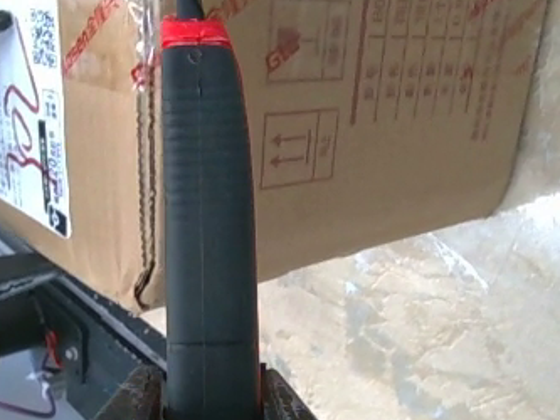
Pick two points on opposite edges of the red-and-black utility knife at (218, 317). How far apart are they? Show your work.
Real size ≈ 1.6 cm
Edge pixels: (166, 319), (255, 317)
Size in the image = √((255 − 166)² + (319 − 317)²) = 89 px
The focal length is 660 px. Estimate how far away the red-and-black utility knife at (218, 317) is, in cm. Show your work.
Depth = focal length × real size / size in the image = 660 × 1.6 / 89 = 11.9 cm
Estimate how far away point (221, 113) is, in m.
0.12
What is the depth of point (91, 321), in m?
0.66
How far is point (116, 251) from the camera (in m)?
0.19
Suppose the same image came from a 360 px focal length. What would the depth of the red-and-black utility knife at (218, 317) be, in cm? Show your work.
Depth = focal length × real size / size in the image = 360 × 1.6 / 89 = 6.5 cm
